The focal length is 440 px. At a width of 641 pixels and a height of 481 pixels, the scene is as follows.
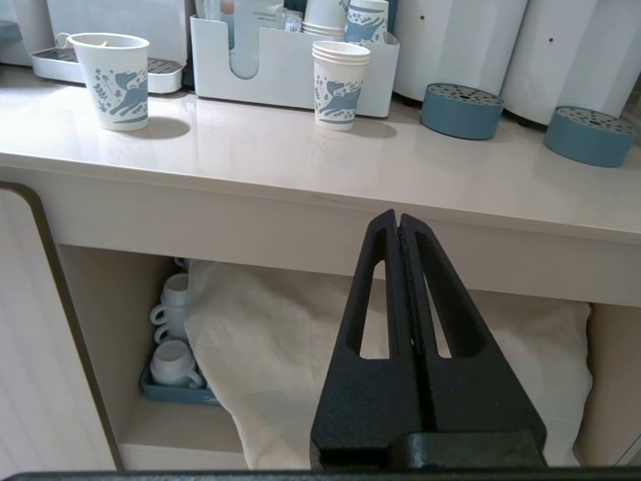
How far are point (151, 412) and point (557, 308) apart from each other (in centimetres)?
72.1

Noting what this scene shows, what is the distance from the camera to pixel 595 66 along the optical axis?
62.4cm

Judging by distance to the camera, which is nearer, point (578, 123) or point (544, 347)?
point (578, 123)

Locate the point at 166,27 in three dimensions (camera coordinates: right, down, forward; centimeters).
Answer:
(-22.0, -30.9, 66.2)

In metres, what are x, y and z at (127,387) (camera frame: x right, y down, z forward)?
(-0.303, 0.232, 0.724)

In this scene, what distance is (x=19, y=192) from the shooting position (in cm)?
46.0

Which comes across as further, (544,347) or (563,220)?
(544,347)

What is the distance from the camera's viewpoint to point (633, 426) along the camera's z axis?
0.641m

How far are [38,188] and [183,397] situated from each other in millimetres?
446

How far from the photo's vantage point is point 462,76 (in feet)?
2.237

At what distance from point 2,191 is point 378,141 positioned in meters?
0.413

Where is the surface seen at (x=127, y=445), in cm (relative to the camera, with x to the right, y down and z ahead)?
(-30.2, 32.2, 71.8)

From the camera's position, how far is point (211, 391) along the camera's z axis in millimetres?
767

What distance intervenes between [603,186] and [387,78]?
0.322 metres

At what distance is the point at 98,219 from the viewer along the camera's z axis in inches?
19.01

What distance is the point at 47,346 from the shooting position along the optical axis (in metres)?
0.574

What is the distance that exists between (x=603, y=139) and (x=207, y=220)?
53.2 cm

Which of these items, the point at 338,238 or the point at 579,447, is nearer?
the point at 338,238

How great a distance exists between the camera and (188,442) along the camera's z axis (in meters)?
0.726

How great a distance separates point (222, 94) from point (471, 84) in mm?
385

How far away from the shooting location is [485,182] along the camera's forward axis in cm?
50.0

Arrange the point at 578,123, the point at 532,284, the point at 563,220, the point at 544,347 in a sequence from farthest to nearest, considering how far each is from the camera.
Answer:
1. the point at 544,347
2. the point at 578,123
3. the point at 532,284
4. the point at 563,220

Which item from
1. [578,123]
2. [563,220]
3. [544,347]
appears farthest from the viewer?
[544,347]
